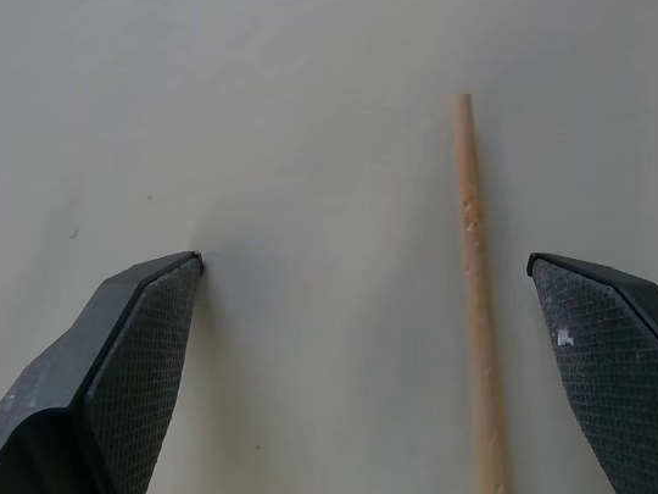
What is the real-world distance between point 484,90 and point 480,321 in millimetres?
54

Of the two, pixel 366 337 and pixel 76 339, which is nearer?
pixel 76 339

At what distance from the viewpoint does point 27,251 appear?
0.345ft

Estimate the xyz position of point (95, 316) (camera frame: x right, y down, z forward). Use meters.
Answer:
(-0.033, 0.010, 0.068)

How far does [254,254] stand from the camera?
0.348ft

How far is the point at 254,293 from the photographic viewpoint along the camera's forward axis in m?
0.10

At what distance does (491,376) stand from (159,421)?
0.212 feet

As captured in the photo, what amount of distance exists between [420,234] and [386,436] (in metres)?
0.04

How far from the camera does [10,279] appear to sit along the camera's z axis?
10.4 cm

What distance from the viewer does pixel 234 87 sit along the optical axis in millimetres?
113

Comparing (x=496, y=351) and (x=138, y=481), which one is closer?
(x=138, y=481)

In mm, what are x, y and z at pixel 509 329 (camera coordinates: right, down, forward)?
(38, 17, 101)

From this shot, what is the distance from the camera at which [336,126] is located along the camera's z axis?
0.367 ft

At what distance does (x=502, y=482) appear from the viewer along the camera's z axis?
0.314 feet

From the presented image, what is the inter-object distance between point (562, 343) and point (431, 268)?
0.095ft

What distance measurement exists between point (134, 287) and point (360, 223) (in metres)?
0.05

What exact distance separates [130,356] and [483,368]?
68 mm

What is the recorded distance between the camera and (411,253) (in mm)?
106

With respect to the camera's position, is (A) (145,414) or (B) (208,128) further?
(B) (208,128)

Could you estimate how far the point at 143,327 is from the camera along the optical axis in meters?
0.07

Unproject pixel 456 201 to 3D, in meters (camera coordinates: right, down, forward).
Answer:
(0.028, -0.010, 0.108)
